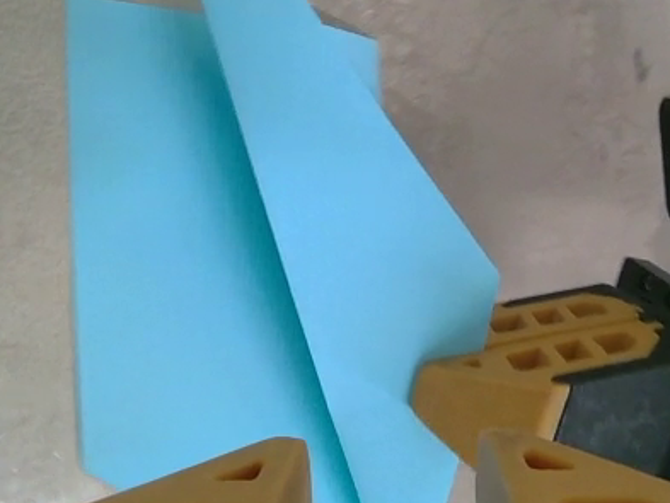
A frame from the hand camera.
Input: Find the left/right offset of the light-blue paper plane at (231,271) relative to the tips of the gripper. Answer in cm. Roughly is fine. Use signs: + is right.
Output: -4
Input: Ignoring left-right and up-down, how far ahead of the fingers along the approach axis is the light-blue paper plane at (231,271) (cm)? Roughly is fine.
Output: 8
